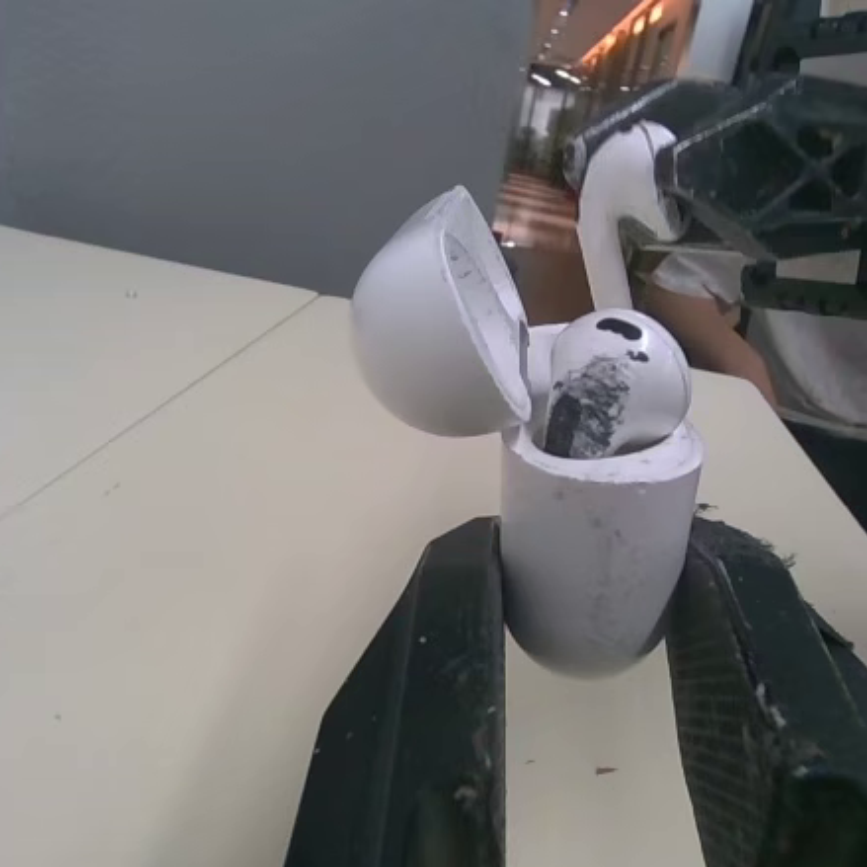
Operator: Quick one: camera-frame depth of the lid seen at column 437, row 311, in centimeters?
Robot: 6.9
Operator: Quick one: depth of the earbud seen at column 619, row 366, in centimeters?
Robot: 7.7
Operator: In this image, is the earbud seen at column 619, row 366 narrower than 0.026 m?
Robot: Yes
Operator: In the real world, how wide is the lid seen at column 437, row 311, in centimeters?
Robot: 1.8
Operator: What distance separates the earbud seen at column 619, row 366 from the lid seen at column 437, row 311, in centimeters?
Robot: 1.9
